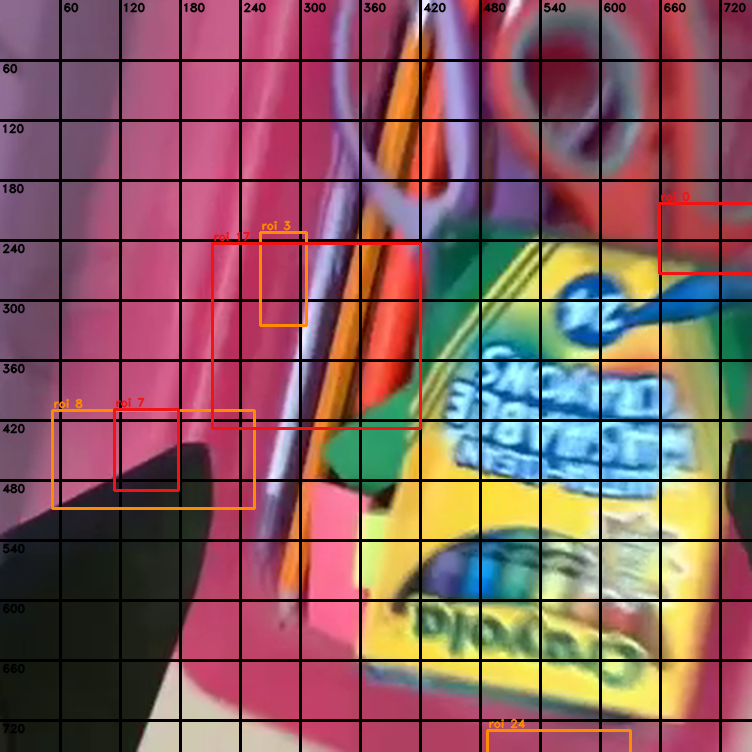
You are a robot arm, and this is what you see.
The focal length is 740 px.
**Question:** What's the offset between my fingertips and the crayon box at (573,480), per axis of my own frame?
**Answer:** 2.4 cm to the right, 2.2 cm down, 3.7 cm forward

